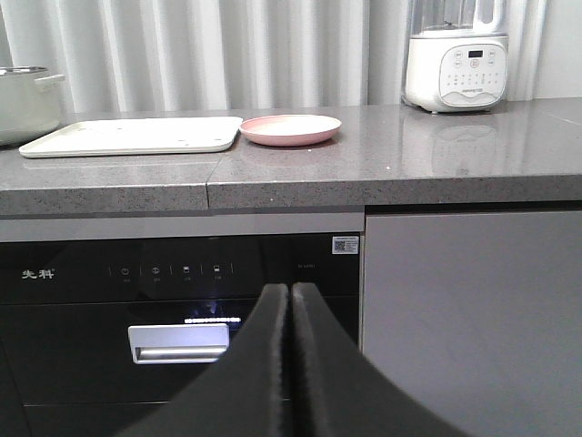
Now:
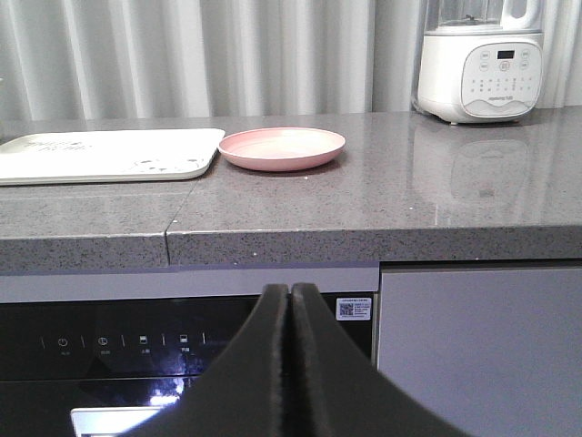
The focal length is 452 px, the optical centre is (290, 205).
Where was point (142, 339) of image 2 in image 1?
[185, 268]
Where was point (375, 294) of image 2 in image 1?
[361, 233]
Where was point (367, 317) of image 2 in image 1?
[356, 251]
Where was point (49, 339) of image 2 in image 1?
[115, 268]
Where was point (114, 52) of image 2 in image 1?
[145, 54]
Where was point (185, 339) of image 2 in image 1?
[217, 269]
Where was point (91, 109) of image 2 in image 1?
[125, 102]
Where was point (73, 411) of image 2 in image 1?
[129, 328]
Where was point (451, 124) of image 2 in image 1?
[432, 113]
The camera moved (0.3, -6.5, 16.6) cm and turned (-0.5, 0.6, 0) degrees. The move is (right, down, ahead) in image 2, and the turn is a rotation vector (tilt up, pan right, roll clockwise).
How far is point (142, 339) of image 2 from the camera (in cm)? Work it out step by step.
Same point in image 1: (185, 268)
Lens distortion: small
Without the rotation = (185, 268) rotated by (0.5, -0.6, 0) degrees = (180, 264)
Disparity in y = 264 − 339 = -75 px
Pixels from centre = 264 − 205 = 59 px
Depth = (focal length × move down − pixels from centre × move ahead) / disparity = (452 × (-6.5) − 59 × 16.6) / (-75) = (-2938 − 979.4) / (-75) = -3917.4 / (-75) = 52.2 cm
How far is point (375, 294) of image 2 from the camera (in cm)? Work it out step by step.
Same point in image 1: (361, 233)
Lens distortion: small
Without the rotation = (361, 233) rotated by (0.5, -0.6, 0) degrees = (356, 229)
Disparity in y = 229 − 294 = -65 px
Pixels from centre = 229 − 205 = 24 px
Depth = (focal length × move down − pixels from centre × move ahead) / disparity = (452 × (-6.5) − 24 × 16.6) / (-65) = (-2938 − 398.4) / (-65) = -3336.4 / (-65) = 51.3 cm
